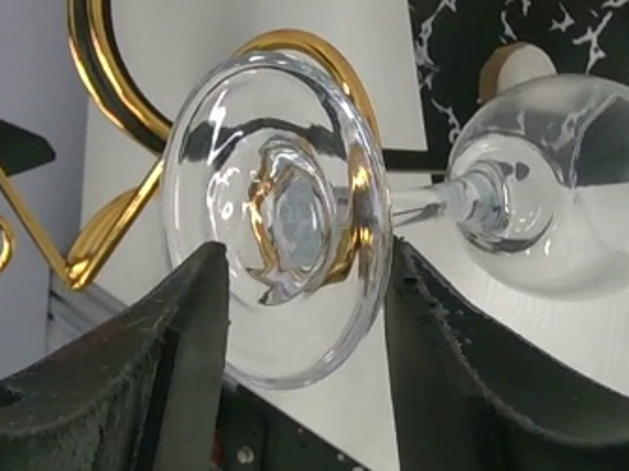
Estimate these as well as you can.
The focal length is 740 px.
1. Figure out whether the spot at (83, 381) or the spot at (222, 126) is nearer the camera. Answer in a sentence.
Checking the spot at (222, 126) against the spot at (83, 381), the one with less depth is the spot at (83, 381).
2. Find the depth of the spot at (537, 338). Report lengths in centimetres. Answer in a sentence.
The camera is separated from the spot at (537, 338) by 44.2 centimeters.
3. how far is the spot at (517, 381) from the spot at (83, 381) in real life
Report lengths in centimetres. Answer in a sentence.
The Euclidean distance from the spot at (83, 381) to the spot at (517, 381) measures 4.7 centimeters.
4. Between the spot at (440, 75) and the spot at (614, 8), which is at greater depth? Answer in a sentence.
Comparing the spot at (440, 75) with the spot at (614, 8), the object at greater depth is the spot at (440, 75).
5. distance from camera to the spot at (517, 381) in centimetres? Answer in a sentence.
From the look of it, the spot at (517, 381) is 8.1 centimeters from the camera.
6. How far from the camera would you say the spot at (344, 42) is in centimetres? Answer in a sentence.
Measured from the camera, the spot at (344, 42) is 52.3 centimeters away.
